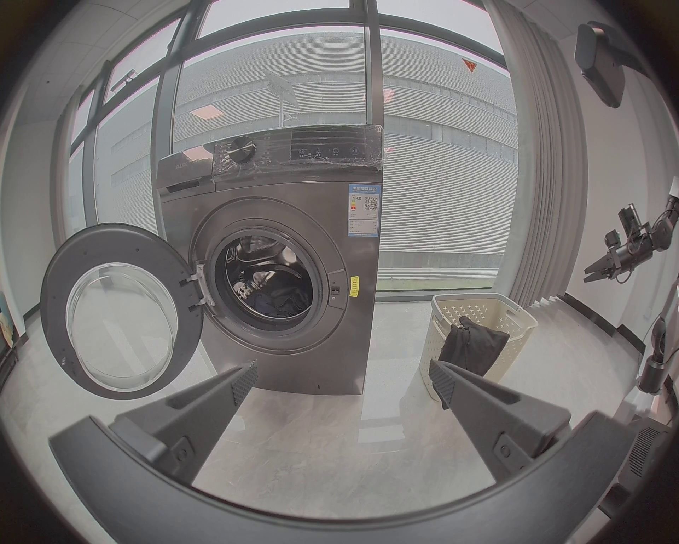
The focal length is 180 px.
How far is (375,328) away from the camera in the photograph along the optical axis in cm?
101.6

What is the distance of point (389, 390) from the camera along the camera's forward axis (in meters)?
0.64

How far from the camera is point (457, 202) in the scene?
106.1cm

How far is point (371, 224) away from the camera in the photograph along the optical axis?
15.14 inches

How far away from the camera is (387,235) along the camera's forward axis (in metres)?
1.17

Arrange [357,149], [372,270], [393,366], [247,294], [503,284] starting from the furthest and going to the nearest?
[503,284]
[393,366]
[247,294]
[372,270]
[357,149]

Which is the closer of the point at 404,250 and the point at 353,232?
the point at 353,232

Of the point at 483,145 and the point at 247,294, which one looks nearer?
the point at 247,294

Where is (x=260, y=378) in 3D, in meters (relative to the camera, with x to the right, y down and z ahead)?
(-0.289, 0.397, 0.592)

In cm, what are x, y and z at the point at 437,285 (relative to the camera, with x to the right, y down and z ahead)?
(76.4, 11.3, 132.5)

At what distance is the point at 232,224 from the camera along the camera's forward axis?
1.296ft

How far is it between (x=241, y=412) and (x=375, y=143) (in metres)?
0.91

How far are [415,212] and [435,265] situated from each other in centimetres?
42.5

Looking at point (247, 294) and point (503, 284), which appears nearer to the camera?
point (247, 294)

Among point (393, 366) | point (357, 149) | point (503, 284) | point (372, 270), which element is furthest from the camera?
point (503, 284)

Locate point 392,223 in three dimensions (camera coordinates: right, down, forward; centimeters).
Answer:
(34.3, -30.7, 113.7)

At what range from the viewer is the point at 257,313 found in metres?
0.57

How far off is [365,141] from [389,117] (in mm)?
859

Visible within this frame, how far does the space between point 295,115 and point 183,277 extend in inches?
41.94

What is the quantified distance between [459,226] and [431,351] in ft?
3.11

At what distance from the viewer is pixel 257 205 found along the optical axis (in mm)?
376

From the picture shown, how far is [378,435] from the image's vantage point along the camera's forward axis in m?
0.47

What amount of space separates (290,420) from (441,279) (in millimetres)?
1319
